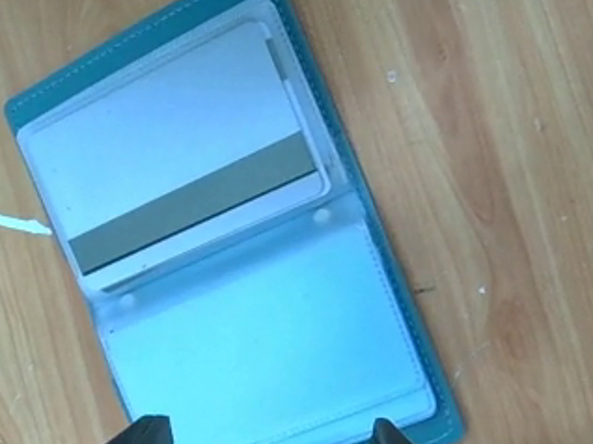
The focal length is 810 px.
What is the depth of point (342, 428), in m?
0.24
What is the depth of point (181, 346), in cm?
25.7
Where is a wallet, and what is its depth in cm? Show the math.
Pixel: (183, 148)
Edge pixels: (95, 329), (376, 213)
Span in the image = sqrt((376 - 95)^2 + (329 - 213)^2) = 304 px
Actual span ≈ 10.0 cm
Distance = focal length * actual span / span in the image = 810 * 10.0 / 304 = 26.6 cm
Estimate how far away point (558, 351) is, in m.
0.24
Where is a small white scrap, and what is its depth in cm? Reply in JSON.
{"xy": [2, 221], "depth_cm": 28.2}
